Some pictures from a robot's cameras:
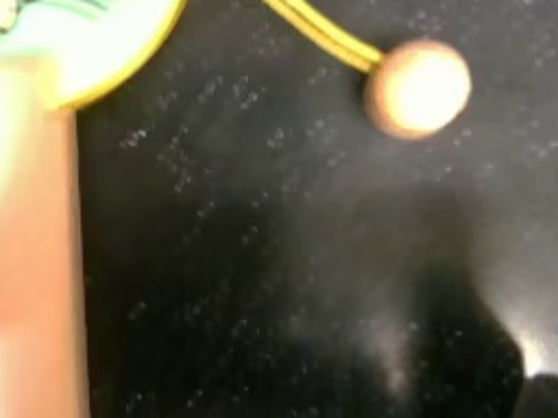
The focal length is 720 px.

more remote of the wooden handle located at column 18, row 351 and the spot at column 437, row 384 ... The spot at column 437, row 384.
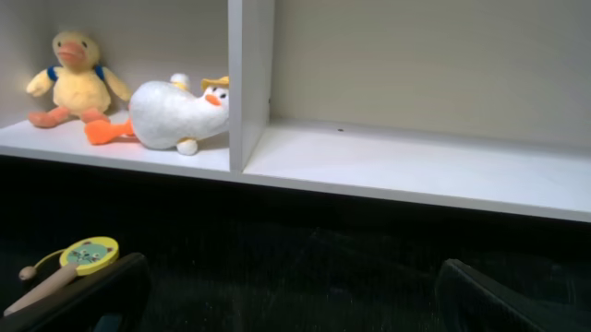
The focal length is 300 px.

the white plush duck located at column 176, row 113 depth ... 0.315 meters.
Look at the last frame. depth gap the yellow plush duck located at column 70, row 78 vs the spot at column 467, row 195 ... 0.073 meters.
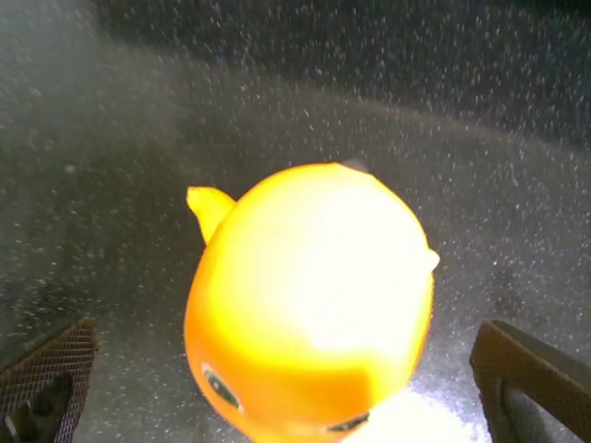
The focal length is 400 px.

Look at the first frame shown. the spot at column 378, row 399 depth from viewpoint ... 0.107 meters.
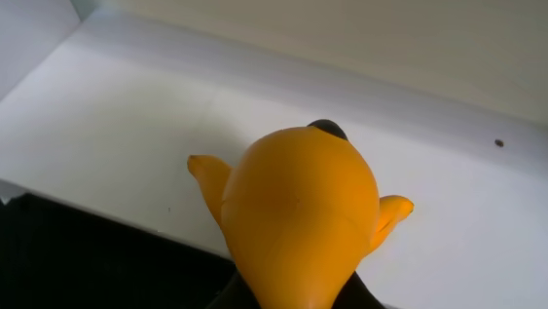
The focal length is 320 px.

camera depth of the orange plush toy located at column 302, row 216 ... 0.071 meters.
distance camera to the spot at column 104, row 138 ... 0.251 meters.
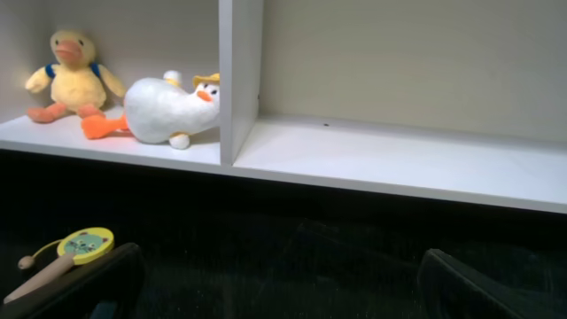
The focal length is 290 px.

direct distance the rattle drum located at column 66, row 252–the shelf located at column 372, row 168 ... 0.329 meters.
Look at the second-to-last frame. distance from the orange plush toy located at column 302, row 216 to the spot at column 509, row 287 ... 0.218 meters.
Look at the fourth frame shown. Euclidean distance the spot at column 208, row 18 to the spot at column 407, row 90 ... 0.207 meters.
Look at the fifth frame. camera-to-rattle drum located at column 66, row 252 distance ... 0.281 meters.
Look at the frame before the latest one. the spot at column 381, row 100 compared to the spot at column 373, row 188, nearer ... The spot at column 373, row 188.
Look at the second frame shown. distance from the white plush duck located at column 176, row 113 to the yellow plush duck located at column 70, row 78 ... 0.184 meters.
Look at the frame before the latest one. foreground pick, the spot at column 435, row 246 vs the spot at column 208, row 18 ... The spot at column 435, row 246.
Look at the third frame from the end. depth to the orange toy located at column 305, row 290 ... 0.089 meters.
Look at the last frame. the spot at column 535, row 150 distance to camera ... 0.416 meters.
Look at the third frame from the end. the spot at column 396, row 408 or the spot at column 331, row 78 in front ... The spot at column 396, row 408.
